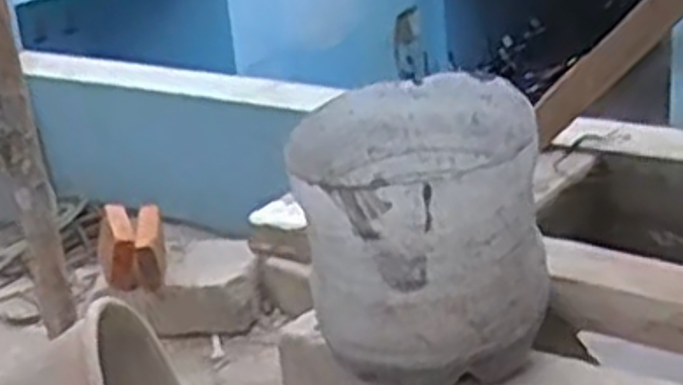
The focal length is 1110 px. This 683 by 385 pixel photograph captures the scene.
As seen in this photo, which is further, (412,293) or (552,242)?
(552,242)

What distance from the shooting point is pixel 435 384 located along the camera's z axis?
43.34 inches

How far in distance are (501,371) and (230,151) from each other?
3.968 ft

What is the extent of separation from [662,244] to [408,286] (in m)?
0.845

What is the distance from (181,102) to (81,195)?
15.05 inches

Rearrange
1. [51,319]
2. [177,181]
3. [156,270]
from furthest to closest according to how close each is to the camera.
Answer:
[177,181] > [156,270] > [51,319]

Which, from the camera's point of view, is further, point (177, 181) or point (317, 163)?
point (177, 181)

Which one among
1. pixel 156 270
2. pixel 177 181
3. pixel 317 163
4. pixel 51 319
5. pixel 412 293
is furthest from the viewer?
pixel 177 181

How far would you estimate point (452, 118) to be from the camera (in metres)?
1.207

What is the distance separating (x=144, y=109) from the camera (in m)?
2.301

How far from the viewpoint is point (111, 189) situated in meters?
2.445

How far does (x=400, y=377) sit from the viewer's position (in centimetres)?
109.6

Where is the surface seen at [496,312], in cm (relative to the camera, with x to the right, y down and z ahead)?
(15.0, 11.6, 105.8)

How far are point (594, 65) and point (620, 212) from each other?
0.263m

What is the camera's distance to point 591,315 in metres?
1.188

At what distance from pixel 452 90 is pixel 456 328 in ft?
0.927

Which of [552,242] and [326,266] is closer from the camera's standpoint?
[326,266]

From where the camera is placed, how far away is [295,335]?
1260 millimetres

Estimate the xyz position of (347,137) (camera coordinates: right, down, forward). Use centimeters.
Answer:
(0.7, -5.9, 120.0)

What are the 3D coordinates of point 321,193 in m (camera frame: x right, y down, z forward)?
(-0.018, 0.001, 1.027)

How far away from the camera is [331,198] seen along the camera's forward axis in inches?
39.98

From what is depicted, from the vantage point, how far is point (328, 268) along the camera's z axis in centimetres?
107.3

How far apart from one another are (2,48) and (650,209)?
984 millimetres
